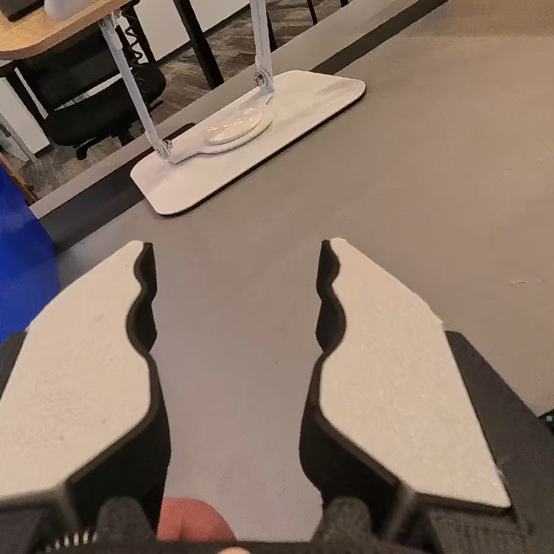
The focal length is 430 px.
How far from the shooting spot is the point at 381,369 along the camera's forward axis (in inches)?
3.27

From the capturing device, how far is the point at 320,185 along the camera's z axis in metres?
0.329

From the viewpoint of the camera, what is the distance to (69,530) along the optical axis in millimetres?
61

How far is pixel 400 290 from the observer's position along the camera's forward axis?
10.5 centimetres

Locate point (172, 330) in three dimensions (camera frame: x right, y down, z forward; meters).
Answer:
(-0.069, 0.036, 0.271)

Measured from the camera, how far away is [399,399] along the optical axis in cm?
7.7

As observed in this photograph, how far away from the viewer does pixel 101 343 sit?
8.4 centimetres

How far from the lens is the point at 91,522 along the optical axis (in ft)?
0.209

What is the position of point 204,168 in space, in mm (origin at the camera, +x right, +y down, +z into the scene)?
(-73, -105, 415)

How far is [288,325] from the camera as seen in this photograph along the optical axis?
0.790ft

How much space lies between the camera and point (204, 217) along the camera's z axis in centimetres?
35.8
